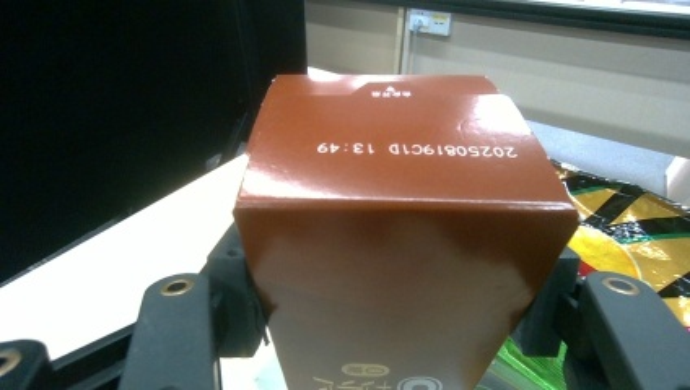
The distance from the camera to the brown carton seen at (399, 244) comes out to 6 cm.
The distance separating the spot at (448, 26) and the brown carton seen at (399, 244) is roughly 157 cm.
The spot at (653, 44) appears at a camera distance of 109 cm.
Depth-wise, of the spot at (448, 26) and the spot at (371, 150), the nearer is the spot at (371, 150).
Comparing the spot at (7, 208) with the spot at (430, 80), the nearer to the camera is the spot at (430, 80).
